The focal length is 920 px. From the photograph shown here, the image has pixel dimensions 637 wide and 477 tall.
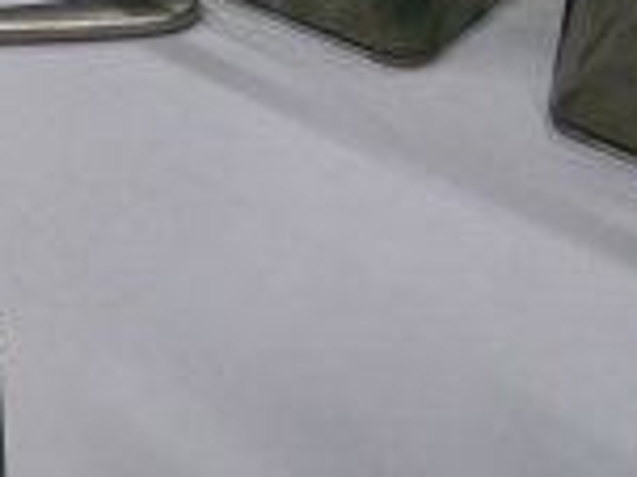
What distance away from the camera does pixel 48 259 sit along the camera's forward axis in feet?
0.64

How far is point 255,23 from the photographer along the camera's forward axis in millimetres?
261

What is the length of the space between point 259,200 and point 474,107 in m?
0.06

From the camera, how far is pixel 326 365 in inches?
6.82

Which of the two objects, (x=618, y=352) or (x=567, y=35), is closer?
(x=618, y=352)

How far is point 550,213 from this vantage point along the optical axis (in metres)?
0.20

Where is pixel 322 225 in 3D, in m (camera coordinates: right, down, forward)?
(0.000, -0.002, 0.201)

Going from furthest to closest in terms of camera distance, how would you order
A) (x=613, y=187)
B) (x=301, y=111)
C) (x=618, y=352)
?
(x=301, y=111) → (x=613, y=187) → (x=618, y=352)

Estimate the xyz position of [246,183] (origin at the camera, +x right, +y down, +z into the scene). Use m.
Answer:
(-0.017, -0.012, 0.212)

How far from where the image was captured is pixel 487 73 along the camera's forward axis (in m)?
0.24

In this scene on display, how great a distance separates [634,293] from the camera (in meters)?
0.18

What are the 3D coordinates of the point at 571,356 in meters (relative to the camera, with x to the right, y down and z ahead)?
(0.046, 0.022, 0.172)

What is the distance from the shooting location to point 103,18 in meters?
0.26

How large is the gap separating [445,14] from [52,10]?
0.11 meters

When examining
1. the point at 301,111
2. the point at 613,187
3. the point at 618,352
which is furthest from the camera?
the point at 301,111

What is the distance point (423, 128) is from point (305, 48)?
0.05 metres

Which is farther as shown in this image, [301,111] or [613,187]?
[301,111]

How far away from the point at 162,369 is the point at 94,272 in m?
0.03

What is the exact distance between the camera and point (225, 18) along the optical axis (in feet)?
0.86

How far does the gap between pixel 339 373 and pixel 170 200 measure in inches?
2.48

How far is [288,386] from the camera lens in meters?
0.17

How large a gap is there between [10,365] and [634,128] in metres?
0.14
